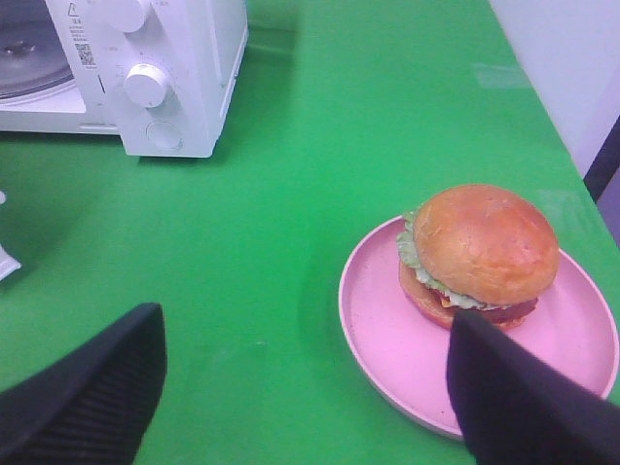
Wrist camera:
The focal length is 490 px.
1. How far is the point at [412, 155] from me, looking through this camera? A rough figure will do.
0.54 m
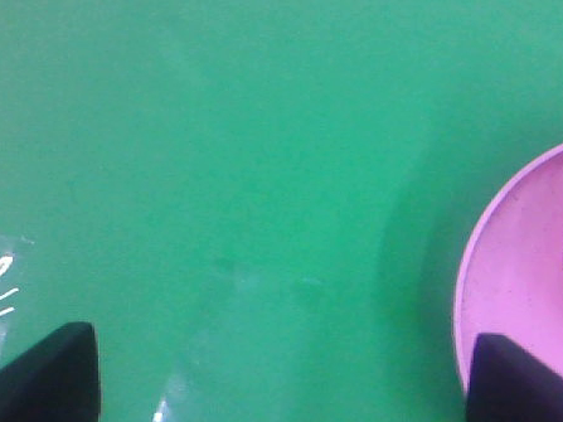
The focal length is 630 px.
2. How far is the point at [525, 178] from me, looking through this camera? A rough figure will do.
0.30 m
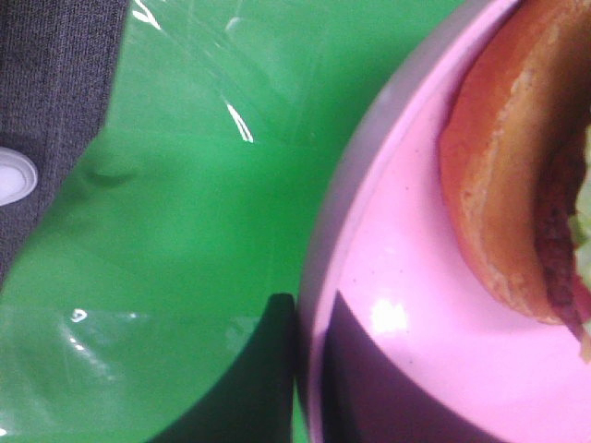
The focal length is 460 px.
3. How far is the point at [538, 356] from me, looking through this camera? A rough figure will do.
0.15 m
